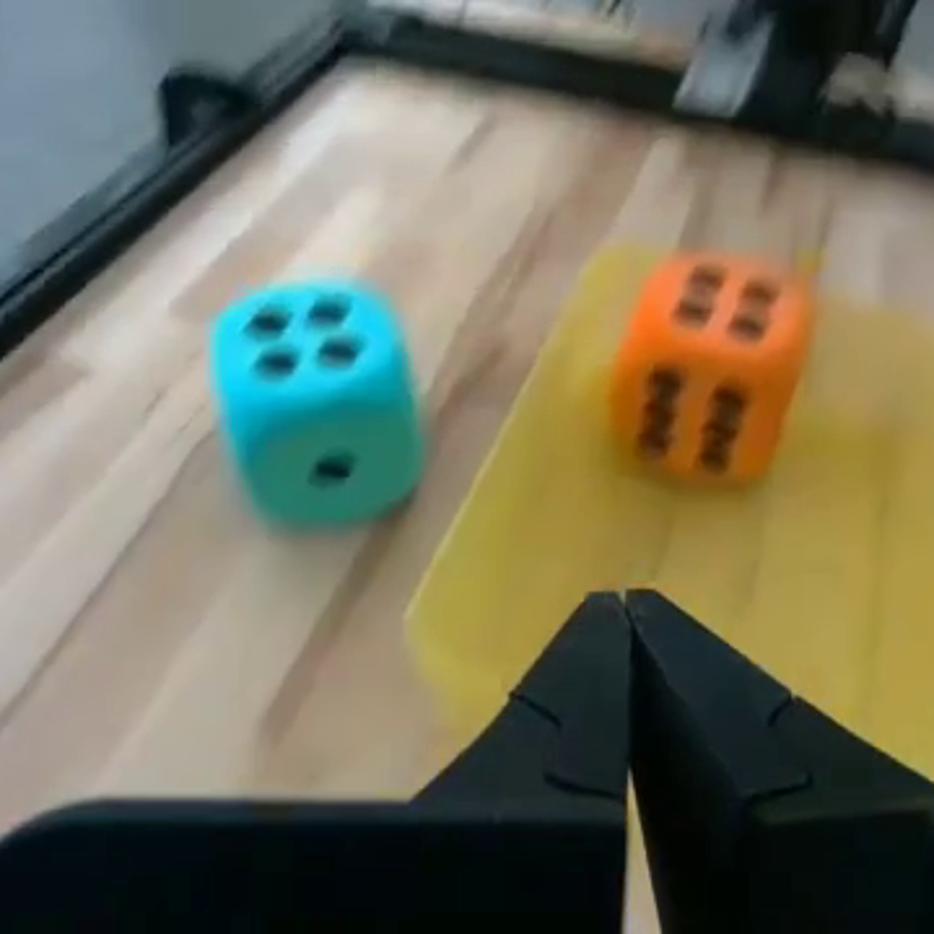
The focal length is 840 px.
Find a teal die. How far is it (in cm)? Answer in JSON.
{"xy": [320, 419], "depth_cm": 33.7}
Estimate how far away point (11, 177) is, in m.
2.118
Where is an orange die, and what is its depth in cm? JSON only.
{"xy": [712, 354], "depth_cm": 36.2}
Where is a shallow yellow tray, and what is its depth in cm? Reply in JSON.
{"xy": [810, 561], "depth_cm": 39.4}
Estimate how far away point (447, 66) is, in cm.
69.2
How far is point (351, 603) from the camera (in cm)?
36.3
